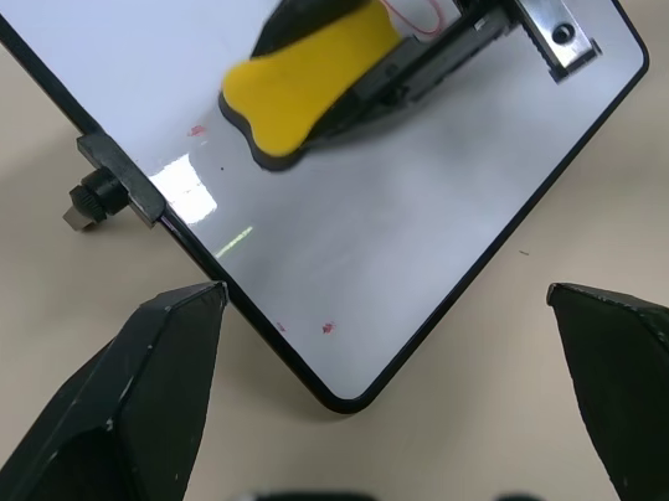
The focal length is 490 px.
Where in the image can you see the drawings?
[408,0]

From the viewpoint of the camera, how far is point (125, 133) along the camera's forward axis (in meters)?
0.151

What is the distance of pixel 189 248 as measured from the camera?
0.155 m

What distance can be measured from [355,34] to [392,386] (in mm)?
130

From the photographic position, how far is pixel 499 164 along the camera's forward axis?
21.0 cm

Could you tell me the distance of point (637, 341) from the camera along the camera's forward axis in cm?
7.4

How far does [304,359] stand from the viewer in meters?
0.163

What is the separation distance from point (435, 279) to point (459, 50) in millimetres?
83

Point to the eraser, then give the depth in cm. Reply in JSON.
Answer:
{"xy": [314, 82], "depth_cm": 16.0}

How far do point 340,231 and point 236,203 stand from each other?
3.8cm

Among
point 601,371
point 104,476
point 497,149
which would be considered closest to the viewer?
point 104,476

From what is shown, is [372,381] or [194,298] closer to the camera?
[194,298]

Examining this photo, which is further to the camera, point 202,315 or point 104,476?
point 202,315

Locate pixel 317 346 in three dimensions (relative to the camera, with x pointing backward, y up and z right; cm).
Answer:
(-16.5, -3.3, -0.6)

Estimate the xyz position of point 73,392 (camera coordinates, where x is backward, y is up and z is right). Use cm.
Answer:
(-6.4, -1.8, -3.4)

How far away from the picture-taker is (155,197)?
15.0 cm

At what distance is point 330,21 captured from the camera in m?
0.162

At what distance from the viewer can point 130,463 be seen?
0.201 ft

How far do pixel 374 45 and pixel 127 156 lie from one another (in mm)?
88
